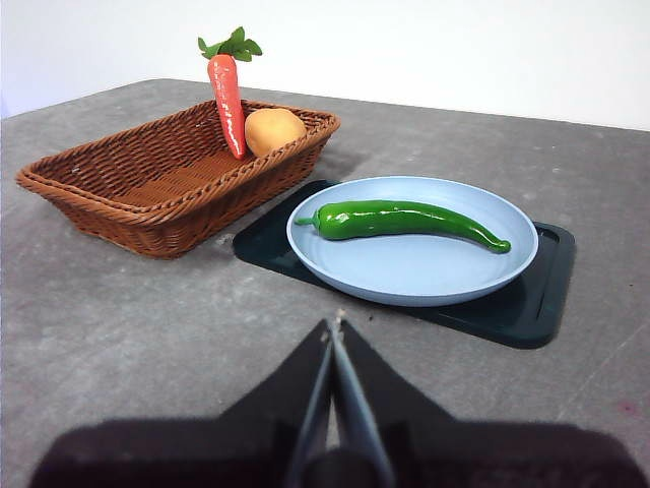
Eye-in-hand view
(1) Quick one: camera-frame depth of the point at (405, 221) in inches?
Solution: around 15.4 in
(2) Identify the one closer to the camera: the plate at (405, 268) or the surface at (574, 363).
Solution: the surface at (574, 363)
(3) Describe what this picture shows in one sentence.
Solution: A robot gripper faces a grey surface with a wicker basket holding a toy carrot and a round tan item, next to a light blue plate with a green pepper on a black tray.
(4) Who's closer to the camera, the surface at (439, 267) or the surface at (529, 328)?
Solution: the surface at (529, 328)
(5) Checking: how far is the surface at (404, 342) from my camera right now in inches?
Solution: around 12.0 in
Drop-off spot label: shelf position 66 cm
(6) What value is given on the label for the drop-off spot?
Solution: The label gives 66 cm.
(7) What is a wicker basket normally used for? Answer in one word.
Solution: Storage
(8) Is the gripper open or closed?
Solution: The gripper is closed.
